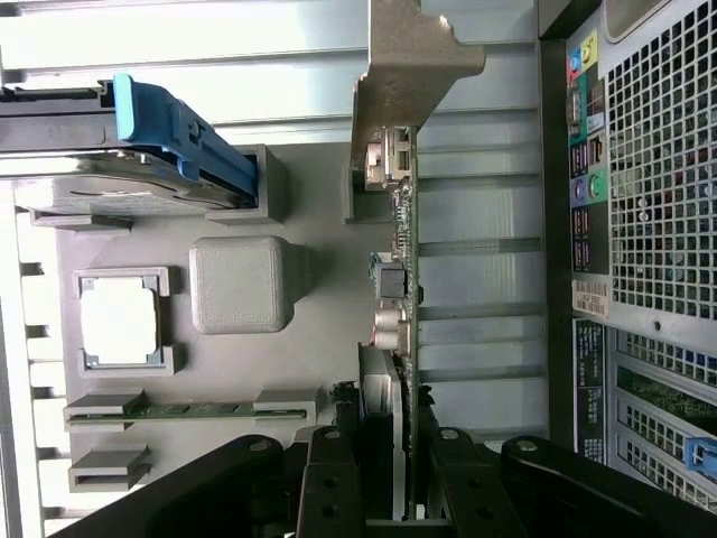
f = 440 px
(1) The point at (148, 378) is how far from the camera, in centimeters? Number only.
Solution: 27
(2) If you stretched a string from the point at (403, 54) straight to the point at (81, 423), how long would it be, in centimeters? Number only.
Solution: 26
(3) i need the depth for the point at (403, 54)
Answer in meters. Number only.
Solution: 0.09
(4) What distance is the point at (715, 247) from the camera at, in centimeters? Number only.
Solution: 15
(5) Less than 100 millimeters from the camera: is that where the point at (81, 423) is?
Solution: Nope.
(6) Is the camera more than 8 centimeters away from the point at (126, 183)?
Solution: Yep.
